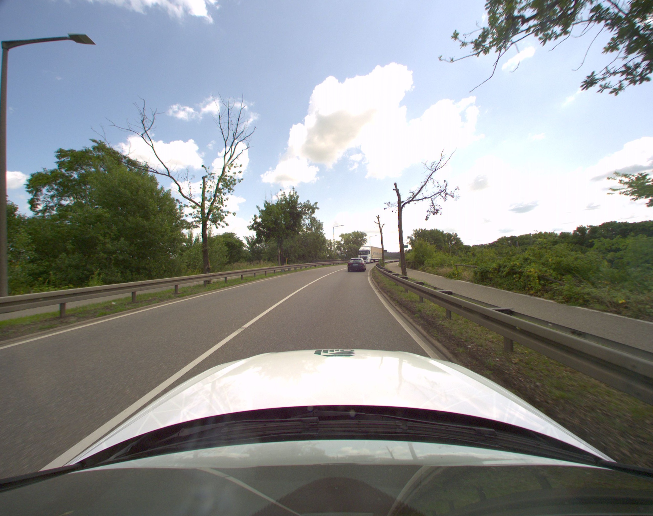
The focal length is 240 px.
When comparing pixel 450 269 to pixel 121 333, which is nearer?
pixel 121 333

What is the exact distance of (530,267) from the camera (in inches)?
320

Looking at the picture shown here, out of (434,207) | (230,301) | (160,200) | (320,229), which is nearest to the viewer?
(230,301)

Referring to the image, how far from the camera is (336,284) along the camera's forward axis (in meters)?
14.0

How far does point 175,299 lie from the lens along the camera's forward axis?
881 centimetres

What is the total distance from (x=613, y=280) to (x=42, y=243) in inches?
986

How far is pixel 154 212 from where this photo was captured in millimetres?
14383

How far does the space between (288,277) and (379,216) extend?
11278 millimetres

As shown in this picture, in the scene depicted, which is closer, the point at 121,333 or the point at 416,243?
the point at 121,333

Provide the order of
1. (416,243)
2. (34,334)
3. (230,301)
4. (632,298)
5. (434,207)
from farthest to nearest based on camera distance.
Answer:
(416,243) > (434,207) > (230,301) > (632,298) > (34,334)

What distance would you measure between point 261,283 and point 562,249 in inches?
553

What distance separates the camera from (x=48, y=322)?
5.59 metres

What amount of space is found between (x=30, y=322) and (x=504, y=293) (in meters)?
13.1

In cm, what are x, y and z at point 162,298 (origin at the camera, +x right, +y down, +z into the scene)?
(-617, 152, 894)

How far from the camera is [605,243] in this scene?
23.1 feet

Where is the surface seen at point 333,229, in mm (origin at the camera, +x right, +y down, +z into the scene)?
(594, -6168, 56207)

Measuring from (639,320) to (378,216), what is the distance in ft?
66.4

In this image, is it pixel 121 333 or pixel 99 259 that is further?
pixel 99 259

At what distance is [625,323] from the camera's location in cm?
464

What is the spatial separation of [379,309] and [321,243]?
129 feet

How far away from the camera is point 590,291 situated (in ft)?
20.1

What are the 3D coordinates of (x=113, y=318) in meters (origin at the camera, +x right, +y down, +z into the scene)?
(-5.51, 1.55, 6.19)

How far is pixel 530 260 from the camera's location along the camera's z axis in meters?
8.73
